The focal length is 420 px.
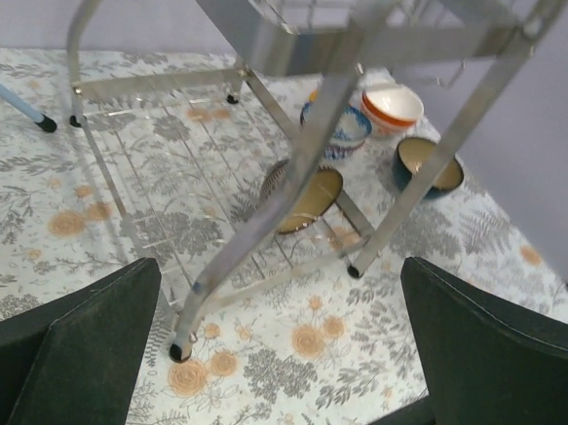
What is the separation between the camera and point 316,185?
20.30 inches

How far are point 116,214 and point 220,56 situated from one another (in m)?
0.434

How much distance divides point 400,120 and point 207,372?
529 mm

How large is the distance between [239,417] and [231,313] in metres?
0.115

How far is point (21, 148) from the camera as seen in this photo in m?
0.560

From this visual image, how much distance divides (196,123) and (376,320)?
415mm

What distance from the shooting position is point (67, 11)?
2.186 feet

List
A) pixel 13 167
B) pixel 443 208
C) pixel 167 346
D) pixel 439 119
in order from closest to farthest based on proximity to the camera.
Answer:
pixel 167 346
pixel 13 167
pixel 443 208
pixel 439 119

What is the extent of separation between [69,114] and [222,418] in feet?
1.579

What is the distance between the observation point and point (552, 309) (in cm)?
65.8

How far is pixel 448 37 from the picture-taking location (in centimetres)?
28.4

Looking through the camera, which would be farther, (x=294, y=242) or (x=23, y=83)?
(x=23, y=83)

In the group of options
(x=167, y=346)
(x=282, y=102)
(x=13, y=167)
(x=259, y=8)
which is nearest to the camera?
(x=259, y=8)

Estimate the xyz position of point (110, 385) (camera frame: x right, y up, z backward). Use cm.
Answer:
(-4.4, -4.4, -10.7)

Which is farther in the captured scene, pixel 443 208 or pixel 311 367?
pixel 443 208

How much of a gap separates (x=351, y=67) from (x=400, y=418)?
0.420 metres

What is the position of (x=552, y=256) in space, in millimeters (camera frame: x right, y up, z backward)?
(488, -79, -748)

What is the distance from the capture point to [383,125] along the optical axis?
0.757 meters

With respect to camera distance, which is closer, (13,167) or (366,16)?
(366,16)

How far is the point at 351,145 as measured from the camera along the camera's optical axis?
664 millimetres

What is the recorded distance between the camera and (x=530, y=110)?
0.774 m

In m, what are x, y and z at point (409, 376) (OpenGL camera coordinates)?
(0.156, -0.204, -0.516)

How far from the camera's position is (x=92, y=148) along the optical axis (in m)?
0.584
